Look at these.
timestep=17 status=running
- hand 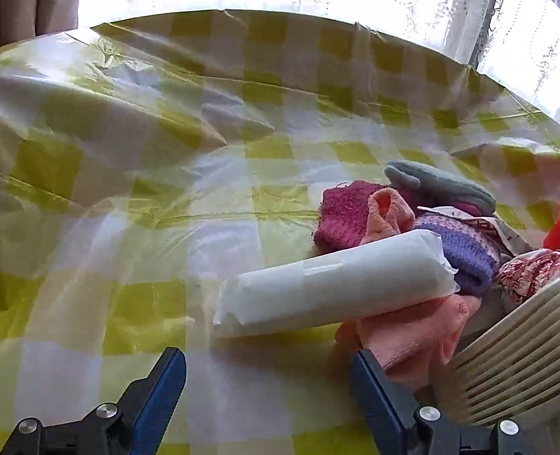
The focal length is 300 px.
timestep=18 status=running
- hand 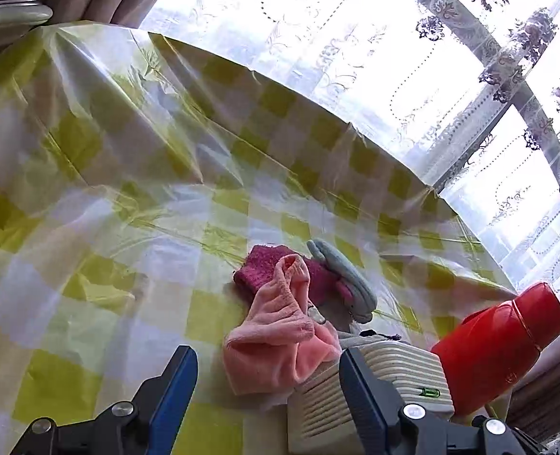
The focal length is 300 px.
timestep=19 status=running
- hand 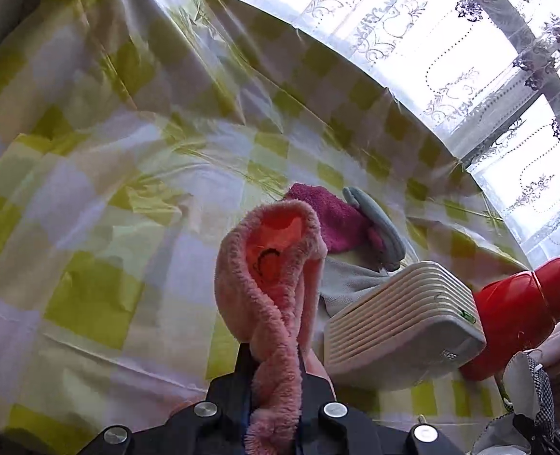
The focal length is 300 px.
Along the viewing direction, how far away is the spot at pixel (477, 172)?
734 millimeters
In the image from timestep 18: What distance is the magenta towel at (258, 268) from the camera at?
332 millimeters
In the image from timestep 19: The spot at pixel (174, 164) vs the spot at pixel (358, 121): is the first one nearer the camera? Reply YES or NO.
YES
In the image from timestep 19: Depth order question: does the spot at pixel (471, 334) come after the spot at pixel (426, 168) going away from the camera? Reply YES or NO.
NO
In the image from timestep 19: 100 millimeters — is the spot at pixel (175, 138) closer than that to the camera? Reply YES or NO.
NO
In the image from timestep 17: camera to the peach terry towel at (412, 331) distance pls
133 millimeters
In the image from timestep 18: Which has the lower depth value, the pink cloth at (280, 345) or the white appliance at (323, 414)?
the white appliance
